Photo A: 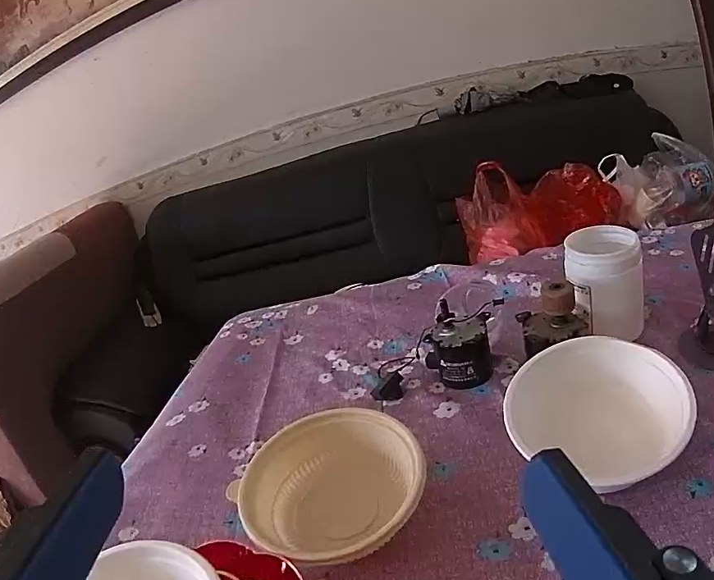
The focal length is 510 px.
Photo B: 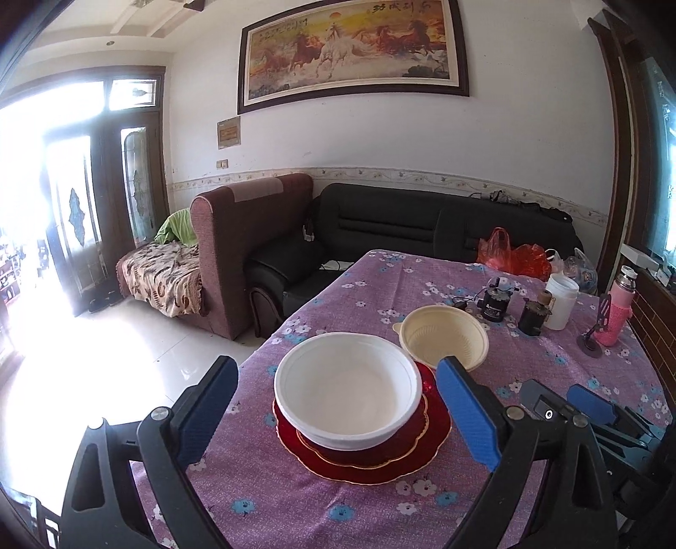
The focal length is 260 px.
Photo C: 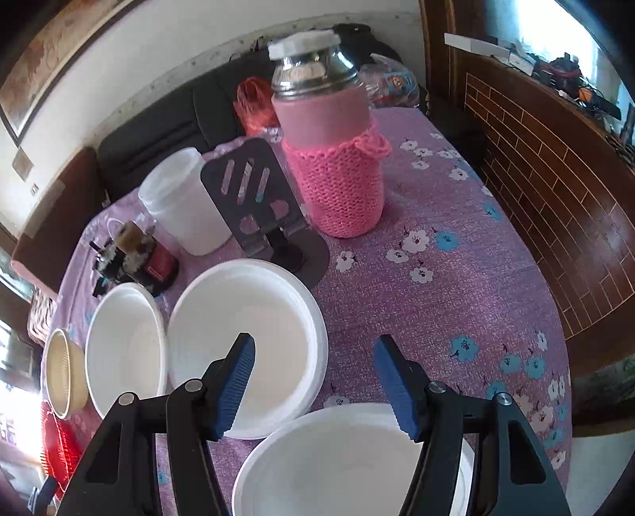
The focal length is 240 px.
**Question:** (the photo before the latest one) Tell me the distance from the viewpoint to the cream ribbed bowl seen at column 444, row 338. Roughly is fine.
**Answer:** 0.4 metres

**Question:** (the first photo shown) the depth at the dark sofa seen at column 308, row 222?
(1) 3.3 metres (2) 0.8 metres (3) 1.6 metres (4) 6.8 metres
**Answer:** 3

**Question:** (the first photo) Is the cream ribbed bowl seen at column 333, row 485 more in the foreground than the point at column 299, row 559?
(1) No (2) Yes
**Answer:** 1

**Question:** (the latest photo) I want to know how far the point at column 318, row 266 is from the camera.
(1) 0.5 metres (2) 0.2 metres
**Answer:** 2

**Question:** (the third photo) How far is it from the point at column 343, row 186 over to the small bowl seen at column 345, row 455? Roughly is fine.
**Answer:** 0.2 metres

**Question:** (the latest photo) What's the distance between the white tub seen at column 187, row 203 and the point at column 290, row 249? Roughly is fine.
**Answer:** 0.1 metres

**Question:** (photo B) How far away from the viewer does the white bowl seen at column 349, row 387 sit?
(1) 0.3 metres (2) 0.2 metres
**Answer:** 1

